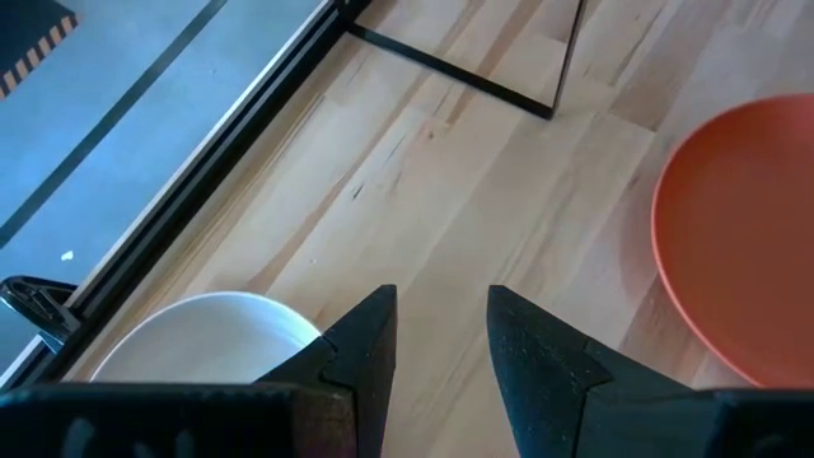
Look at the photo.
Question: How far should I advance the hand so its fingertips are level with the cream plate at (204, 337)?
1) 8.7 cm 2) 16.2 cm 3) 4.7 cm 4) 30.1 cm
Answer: 2) 16.2 cm

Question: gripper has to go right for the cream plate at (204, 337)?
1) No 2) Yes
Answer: 1) No

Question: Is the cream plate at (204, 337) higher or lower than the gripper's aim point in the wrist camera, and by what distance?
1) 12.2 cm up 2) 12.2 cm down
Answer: 2) 12.2 cm down

